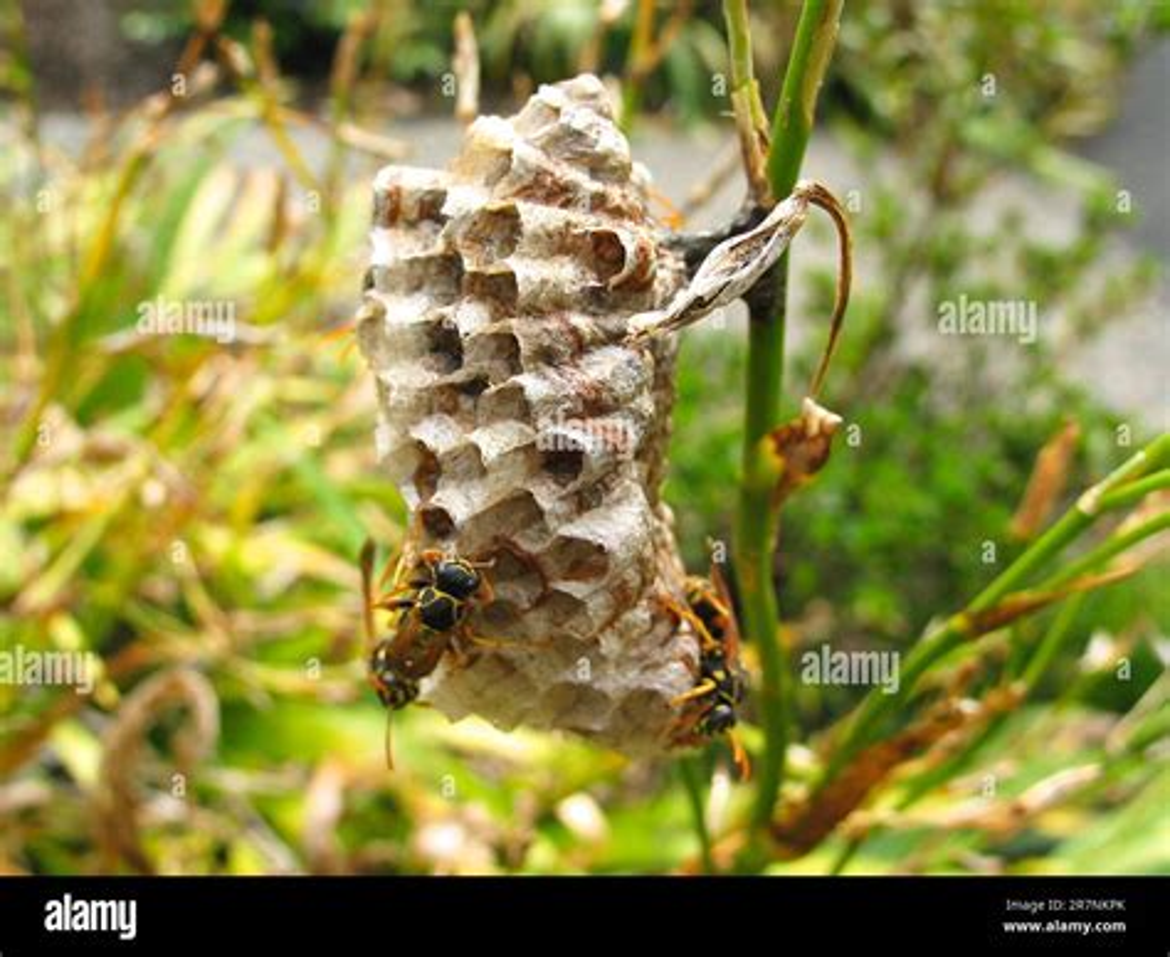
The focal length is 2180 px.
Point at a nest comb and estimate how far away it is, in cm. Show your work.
Pixel: (536, 413)
Edges: (492, 117), (581, 733)
Size in the image = √((581 - 492)² + (733 - 117)²) = 622 px
Physical size ≈ 5.7 cm
Depth = focal length · physical size / size in the image = 2180 · 5.7 / 622 = 20.0 cm
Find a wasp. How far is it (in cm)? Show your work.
Pixel: (418, 622)
Edges: (386, 760), (448, 553)
Size in the image = √((448 - 386)² + (760 - 553)²) = 216 px
Physical size ≈ 2.1 cm
Depth = focal length · physical size / size in the image = 2180 · 2.1 / 216 = 21.2 cm
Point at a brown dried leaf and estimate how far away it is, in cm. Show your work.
Pixel: (1047, 482)
Edges: (1020, 538), (1074, 423)
Size in the image = √((1074 - 1020)² + (538 - 423)²) = 127 px
Physical size ≈ 1.5 cm
Depth = focal length · physical size / size in the image = 2180 · 1.5 / 127 = 25.7 cm
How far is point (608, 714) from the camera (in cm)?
21.2
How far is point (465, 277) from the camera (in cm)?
19.7
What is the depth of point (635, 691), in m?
0.21
